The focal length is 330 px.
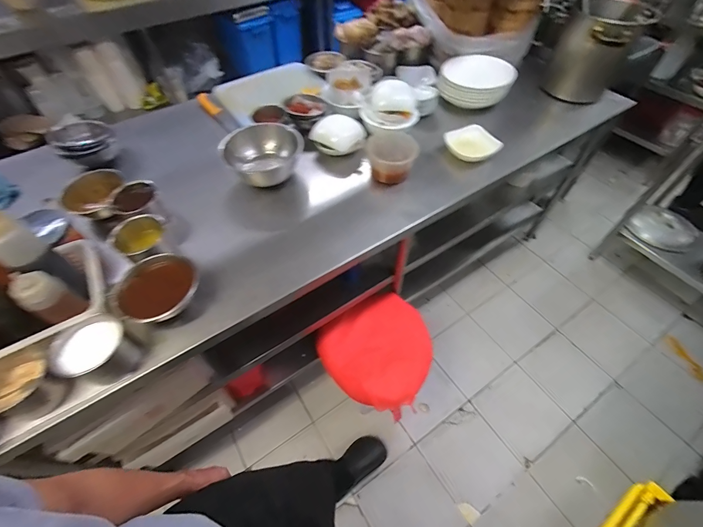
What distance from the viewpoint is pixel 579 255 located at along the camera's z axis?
1.851 metres

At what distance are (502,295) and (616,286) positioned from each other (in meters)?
0.627

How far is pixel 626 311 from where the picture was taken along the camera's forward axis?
1.709 meters

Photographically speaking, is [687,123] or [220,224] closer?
[220,224]

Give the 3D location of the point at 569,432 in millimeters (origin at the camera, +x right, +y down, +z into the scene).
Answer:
(889, 690, 1335)

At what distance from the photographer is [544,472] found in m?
1.252

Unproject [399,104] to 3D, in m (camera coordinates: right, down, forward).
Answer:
(0.152, -0.505, 1.034)

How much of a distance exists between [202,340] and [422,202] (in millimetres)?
689

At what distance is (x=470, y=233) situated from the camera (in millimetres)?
1312

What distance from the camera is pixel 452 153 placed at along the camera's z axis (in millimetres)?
1063

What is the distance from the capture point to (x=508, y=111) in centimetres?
134.8

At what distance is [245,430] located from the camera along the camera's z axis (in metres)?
1.388

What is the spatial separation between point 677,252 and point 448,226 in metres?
1.249

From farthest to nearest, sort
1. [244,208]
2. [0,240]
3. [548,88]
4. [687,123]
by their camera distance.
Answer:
[687,123], [548,88], [244,208], [0,240]

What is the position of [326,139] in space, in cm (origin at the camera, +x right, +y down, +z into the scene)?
(-8.0, -39.5, 103.6)

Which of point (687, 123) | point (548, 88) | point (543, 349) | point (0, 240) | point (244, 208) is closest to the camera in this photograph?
point (0, 240)

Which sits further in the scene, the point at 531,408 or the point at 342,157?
the point at 531,408

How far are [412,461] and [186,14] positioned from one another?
153.4 centimetres

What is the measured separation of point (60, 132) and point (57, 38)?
27.29 inches

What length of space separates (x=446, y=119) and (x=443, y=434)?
1.252m

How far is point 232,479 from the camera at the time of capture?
0.620m

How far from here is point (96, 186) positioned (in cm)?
102.5

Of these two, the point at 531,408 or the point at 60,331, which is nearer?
the point at 60,331
